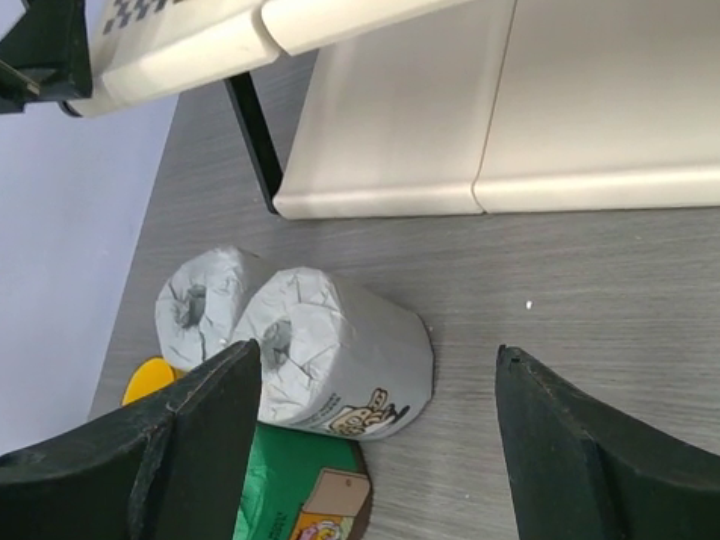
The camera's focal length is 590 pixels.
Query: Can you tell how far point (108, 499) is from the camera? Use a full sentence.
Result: The depth of point (108, 499) is 0.071 metres.
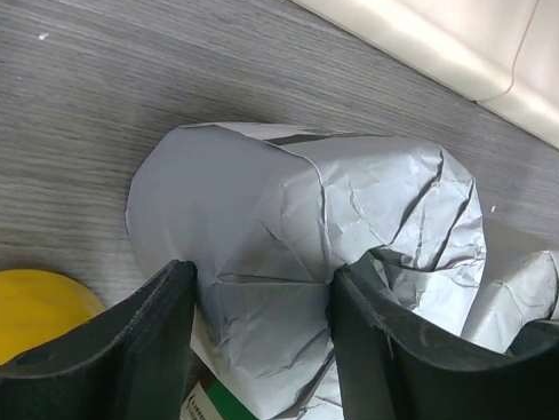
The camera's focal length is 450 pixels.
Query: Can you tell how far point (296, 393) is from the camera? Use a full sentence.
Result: The depth of point (296, 393) is 0.136 metres.
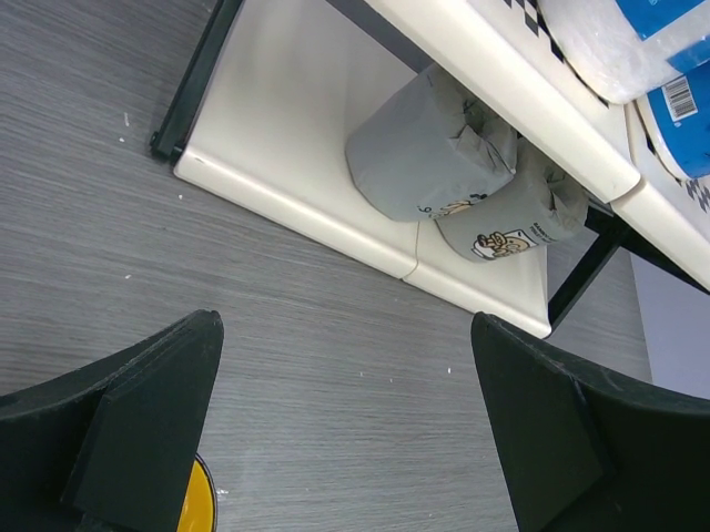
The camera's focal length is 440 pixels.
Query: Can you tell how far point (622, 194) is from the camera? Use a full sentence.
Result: The depth of point (622, 194) is 0.264 metres.
